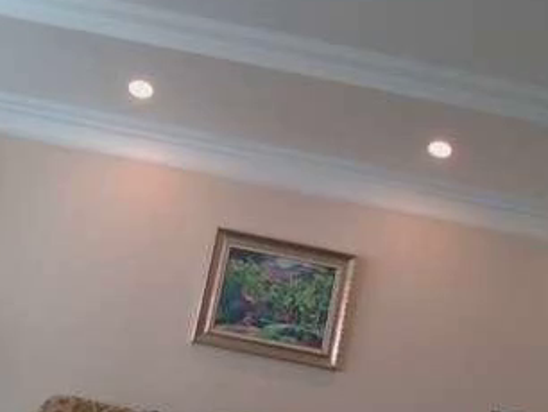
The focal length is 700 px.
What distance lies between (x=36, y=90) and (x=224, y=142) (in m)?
1.04

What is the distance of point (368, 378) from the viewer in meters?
3.66

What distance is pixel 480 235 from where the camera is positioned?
3.91 metres

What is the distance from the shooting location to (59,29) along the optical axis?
3.10 metres

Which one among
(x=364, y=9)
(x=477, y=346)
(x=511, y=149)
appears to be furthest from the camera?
(x=477, y=346)

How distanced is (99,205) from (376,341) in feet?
5.51

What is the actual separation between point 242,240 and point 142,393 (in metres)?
0.96

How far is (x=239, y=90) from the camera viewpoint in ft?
10.97

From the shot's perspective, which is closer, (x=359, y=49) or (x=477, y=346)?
(x=359, y=49)

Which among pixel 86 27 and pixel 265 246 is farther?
pixel 265 246

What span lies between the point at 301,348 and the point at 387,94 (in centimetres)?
142.5

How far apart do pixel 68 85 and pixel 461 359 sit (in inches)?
99.15

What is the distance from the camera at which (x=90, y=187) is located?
12.783 ft

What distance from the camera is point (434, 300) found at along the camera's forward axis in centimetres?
379.2

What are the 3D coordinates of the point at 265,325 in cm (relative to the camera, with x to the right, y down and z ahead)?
(-4.3, 64.0, 371.3)

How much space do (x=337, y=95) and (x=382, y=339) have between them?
1353mm

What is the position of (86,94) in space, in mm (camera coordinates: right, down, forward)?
(-984, -583, 3777)

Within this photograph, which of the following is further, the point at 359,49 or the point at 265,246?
the point at 265,246

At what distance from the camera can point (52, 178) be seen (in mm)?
3902

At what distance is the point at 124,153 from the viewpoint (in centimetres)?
396.0

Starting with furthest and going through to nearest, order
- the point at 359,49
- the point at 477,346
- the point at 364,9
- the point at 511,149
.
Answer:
the point at 477,346 → the point at 511,149 → the point at 359,49 → the point at 364,9

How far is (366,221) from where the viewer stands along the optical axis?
153.72 inches

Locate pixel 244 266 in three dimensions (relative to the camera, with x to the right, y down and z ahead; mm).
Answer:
(-159, 329, 3791)
